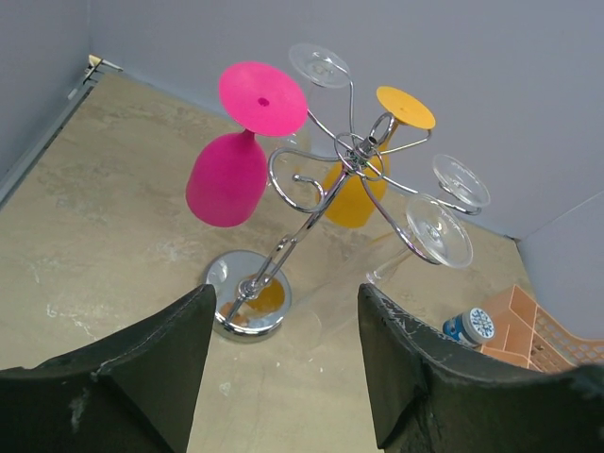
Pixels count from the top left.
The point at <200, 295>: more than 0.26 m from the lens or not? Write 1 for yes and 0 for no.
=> 0
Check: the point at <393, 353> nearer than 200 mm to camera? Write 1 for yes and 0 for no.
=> 1
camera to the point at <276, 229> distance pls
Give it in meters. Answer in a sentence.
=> Looking through the camera, the point at <276, 229> is about 0.669 m away.
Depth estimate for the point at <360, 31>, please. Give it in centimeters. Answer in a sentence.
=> Measured from the camera, the point at <360, 31> is 65.5 cm away.
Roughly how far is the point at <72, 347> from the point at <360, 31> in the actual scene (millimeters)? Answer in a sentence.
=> The Euclidean distance from the point at <72, 347> to the point at <360, 31> measures 660 mm.
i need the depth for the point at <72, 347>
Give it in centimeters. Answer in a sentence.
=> Relative to the camera, the point at <72, 347> sits at a depth of 42.9 cm.
